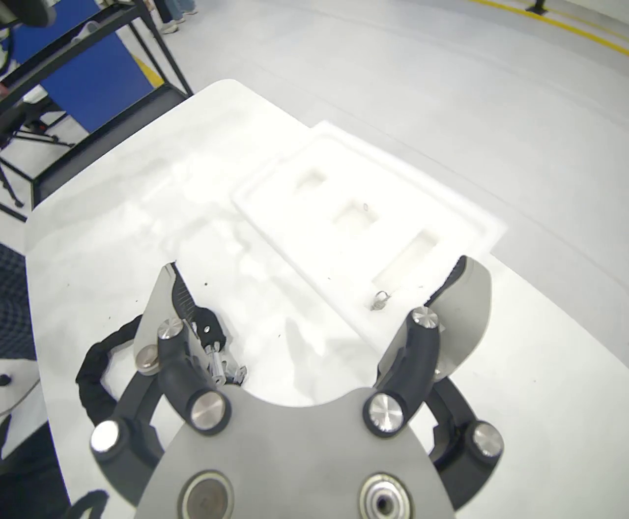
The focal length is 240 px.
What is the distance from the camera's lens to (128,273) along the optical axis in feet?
1.21

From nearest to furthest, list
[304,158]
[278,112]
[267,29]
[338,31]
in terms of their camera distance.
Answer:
[304,158], [278,112], [338,31], [267,29]

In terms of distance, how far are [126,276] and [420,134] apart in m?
1.41

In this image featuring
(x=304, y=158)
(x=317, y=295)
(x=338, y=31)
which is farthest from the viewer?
(x=338, y=31)

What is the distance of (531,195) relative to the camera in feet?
3.14

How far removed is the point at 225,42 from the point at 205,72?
1.686ft

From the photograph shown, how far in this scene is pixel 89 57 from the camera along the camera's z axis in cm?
137.9

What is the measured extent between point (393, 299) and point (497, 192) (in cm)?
111.8

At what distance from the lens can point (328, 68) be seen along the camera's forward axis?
5.334 ft

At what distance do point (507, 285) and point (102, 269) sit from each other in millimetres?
588

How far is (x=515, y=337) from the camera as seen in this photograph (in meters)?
0.24

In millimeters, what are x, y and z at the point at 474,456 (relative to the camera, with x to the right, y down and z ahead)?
(48, 58, 60)

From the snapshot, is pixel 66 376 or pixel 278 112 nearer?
pixel 66 376

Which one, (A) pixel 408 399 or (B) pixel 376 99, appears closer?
(A) pixel 408 399

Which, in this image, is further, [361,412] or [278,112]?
[278,112]

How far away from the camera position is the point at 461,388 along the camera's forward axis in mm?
231

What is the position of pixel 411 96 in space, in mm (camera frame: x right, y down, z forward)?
(644, -936, 1361)

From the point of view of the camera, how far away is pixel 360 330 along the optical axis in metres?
0.26

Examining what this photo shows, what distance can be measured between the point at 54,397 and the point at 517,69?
2410mm

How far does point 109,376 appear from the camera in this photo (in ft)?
0.99

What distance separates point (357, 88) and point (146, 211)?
1.57m

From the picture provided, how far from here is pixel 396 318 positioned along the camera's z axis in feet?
0.78

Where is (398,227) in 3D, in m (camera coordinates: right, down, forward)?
(0.114, -0.028, 0.286)
